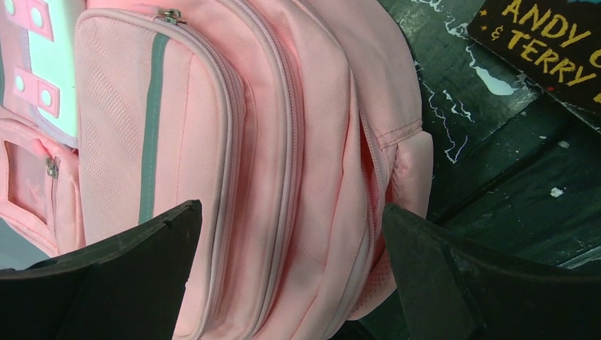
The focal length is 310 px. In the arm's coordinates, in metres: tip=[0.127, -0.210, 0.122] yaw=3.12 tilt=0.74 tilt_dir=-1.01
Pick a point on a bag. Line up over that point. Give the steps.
Bag: at (249, 103)
Spot straight below the gripper: (309, 195)
Offset right in the image ≈ -0.029 m
Offset up in the image ≈ 0.049 m
Image right, in the arm's axes = (cos(yaw), sin(yaw)) = (cos(3.12), sin(3.12)) = (-1.000, 0.022)
Image up, in the arm's axes = (-sin(yaw), cos(yaw)) = (-0.022, -1.000)
Move = offset right × image right + offset up × image up = -0.029 × (-1.000, 0.022) + 0.049 × (-0.022, -1.000) = (0.028, -0.050) m
New position = tip + move = (0.127, -0.210) + (0.028, -0.050) = (0.155, -0.260) m
Distance to move = √(0.028² + (-0.050)²) = 0.057 m
Lined up before moving (within 0.02 m)? 0.057 ≥ 0.02, so no
